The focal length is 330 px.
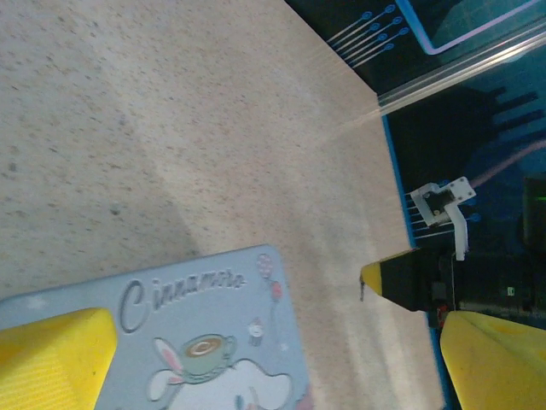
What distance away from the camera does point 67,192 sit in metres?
0.215

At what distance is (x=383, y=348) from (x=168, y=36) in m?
0.500

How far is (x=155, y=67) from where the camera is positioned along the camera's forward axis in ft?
0.995

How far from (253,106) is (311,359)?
0.300 m

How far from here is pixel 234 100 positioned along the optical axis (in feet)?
1.248

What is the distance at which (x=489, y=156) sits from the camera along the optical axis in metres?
0.724

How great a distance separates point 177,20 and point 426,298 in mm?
377

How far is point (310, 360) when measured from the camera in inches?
14.14

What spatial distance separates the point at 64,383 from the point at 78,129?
0.673ft

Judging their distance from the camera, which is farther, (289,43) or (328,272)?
(289,43)

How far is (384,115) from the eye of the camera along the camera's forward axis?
897mm

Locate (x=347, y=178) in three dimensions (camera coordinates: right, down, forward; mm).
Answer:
(127, -43, 563)

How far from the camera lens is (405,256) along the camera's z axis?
32.8cm

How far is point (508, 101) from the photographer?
72.1 centimetres

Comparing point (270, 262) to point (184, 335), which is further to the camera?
point (270, 262)

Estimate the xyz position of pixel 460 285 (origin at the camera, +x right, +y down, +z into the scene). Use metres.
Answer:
(0.170, 0.073, 0.299)

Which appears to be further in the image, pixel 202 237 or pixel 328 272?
pixel 328 272
